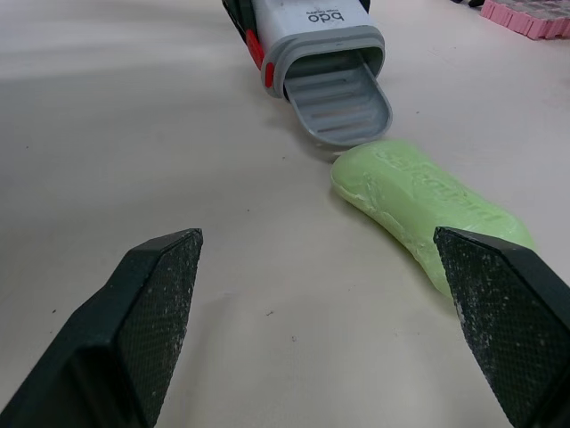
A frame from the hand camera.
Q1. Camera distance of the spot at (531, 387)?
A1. Roughly 64 mm.

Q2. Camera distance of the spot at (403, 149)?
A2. Roughly 163 mm.

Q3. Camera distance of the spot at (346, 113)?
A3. Roughly 192 mm.

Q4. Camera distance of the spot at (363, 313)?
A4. Roughly 127 mm.

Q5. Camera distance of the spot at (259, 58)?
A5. Roughly 188 mm.

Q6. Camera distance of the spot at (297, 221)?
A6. Roughly 162 mm.

